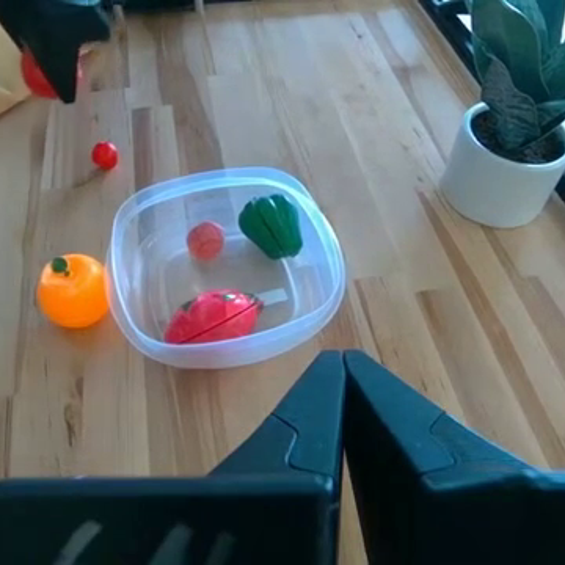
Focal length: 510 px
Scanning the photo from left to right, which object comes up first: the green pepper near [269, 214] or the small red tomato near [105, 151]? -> The small red tomato.
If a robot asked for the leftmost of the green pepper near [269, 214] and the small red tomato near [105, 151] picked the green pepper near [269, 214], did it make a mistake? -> Yes.
